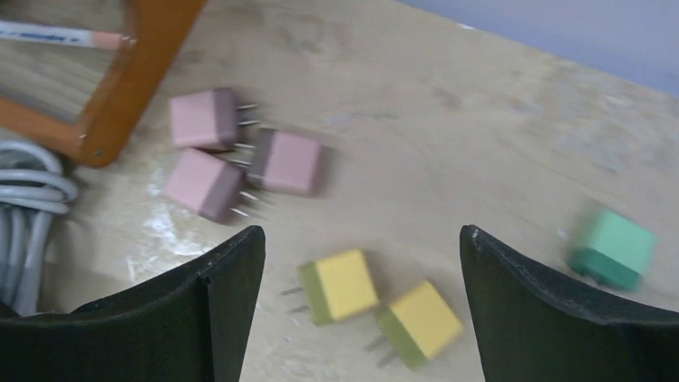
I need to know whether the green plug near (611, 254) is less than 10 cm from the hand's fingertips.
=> No.
